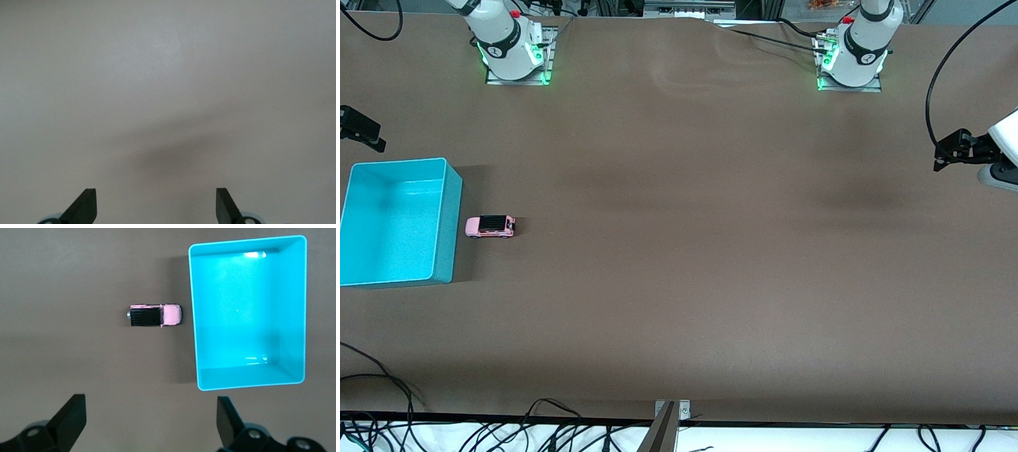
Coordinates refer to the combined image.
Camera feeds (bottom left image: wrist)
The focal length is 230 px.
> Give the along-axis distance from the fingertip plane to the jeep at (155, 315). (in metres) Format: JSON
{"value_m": 0.38}
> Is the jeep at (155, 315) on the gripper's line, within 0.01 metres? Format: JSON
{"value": false}
